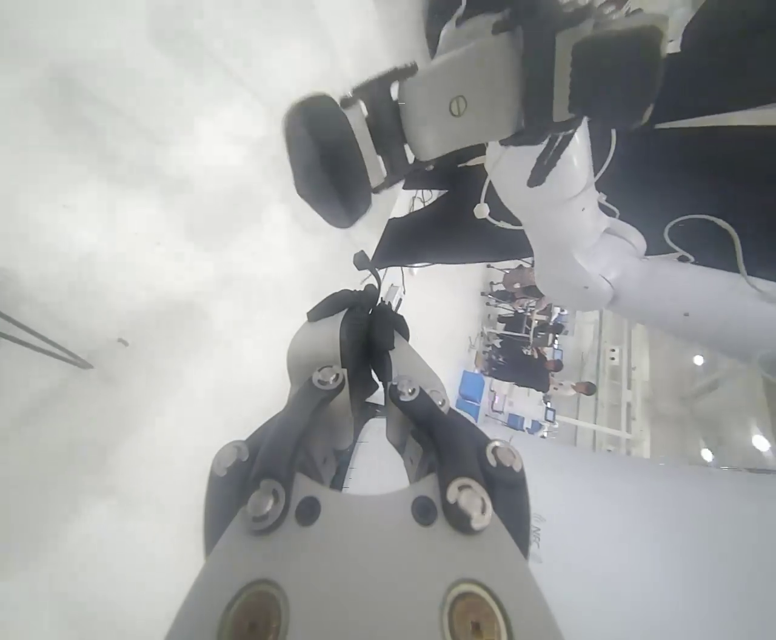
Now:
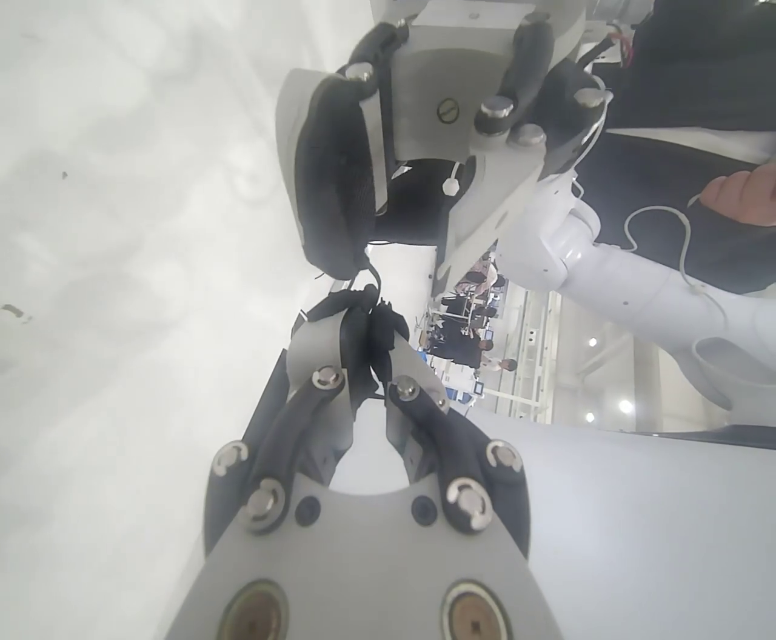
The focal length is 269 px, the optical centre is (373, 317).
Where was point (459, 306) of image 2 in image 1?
[518, 323]
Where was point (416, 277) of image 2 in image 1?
[468, 297]
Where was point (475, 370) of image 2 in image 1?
[544, 393]
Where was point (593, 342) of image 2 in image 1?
[699, 360]
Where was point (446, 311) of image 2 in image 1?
[504, 330]
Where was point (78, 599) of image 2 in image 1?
[158, 581]
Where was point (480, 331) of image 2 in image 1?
[546, 350]
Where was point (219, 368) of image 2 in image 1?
[269, 387]
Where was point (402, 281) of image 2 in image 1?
[453, 300]
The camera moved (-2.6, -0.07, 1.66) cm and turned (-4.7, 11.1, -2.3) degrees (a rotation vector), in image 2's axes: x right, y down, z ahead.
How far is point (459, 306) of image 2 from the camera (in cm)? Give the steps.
Same point in image 1: (518, 323)
Lens distortion: small
With the camera's turn undone = (518, 323) rotated by (4.7, -11.1, 2.3) degrees = (457, 306)
Shift in x = 457 - 459 = -2 px, too small to triangulate
Estimated depth ~ 440.5 cm
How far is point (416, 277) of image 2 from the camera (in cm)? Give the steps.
Same point in image 1: (468, 297)
Lens distortion: small
With the camera's turn undone = (468, 297) rotated by (4.7, -11.1, 2.3) degrees = (414, 279)
Shift in x = 414 - 416 = -2 px, too small to triangulate
Estimated depth ~ 336.1 cm
